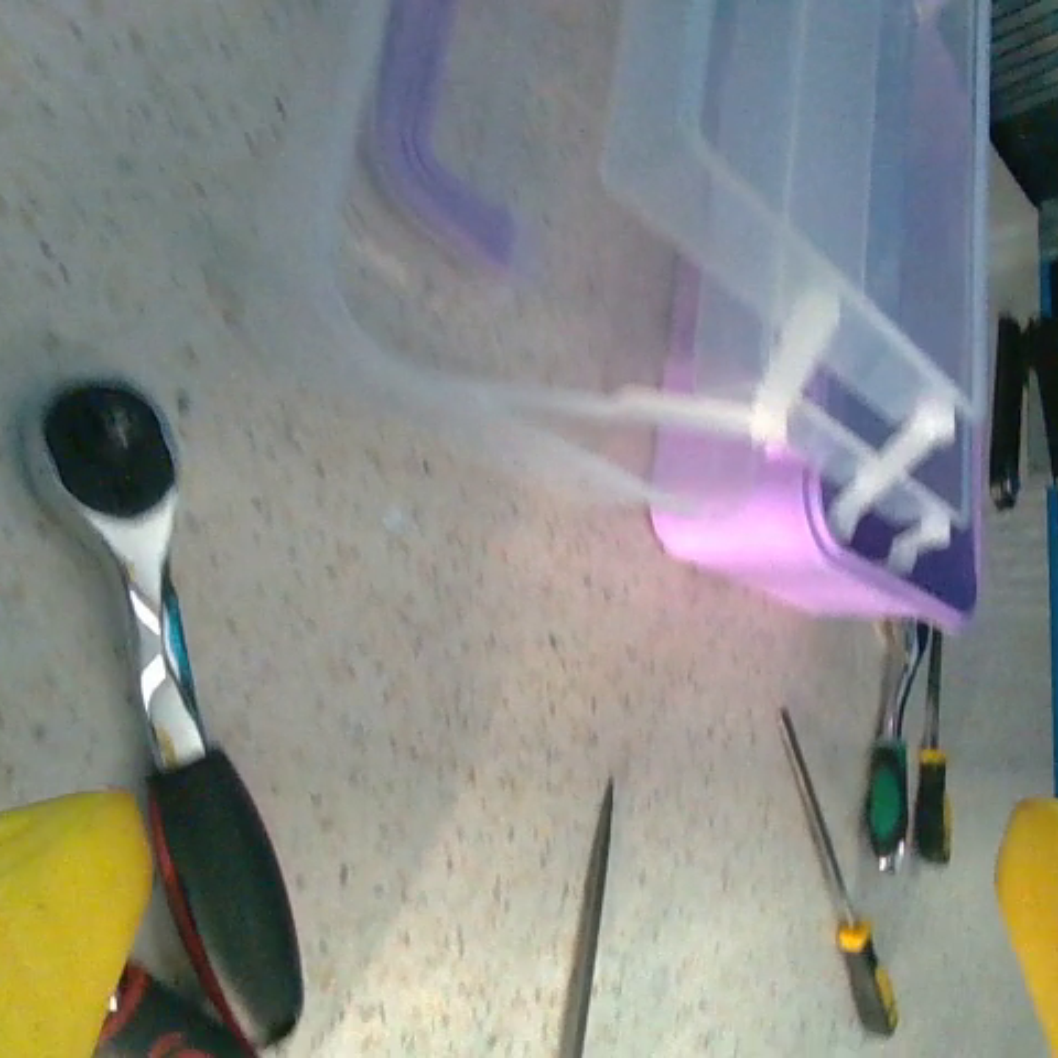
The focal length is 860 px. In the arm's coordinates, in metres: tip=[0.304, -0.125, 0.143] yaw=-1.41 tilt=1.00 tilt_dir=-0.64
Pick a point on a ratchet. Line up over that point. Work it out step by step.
Ratchet: at (157, 662)
Going straight down, the gripper lands at: (111, 749)
Offset right in the image: about 0.004 m
Offset up in the image: about 0.019 m
Image right, in the arm's axes = (cos(yaw), sin(yaw)) = (cos(-1.41), sin(-1.41)) = (0.160, -0.987)
Image up, in the arm's axes = (-sin(yaw), cos(yaw)) = (0.987, 0.160)
Move = offset right * image right + offset up * image up = 0.004 * (0.160, -0.987) + 0.019 * (0.987, 0.160) = (0.019, -0.001) m
New position = tip + move = (0.304, -0.125) + (0.019, -0.001) = (0.323, -0.126) m
Length of the move = sqrt(0.019^2 + (-0.001)^2) = 0.019 m
Already lined up (within 0.02 m)? 0.019 < 0.02, so yes
